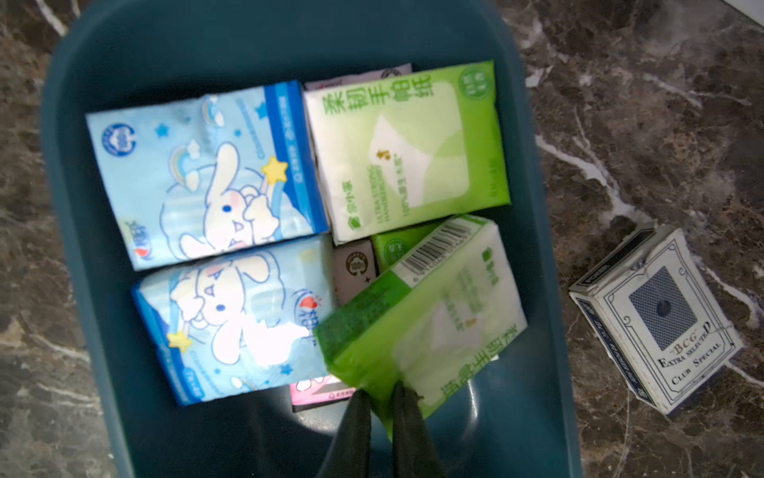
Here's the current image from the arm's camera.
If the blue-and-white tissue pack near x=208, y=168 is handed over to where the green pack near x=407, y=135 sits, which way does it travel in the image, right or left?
Right
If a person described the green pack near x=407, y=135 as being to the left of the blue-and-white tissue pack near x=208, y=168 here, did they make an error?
Yes
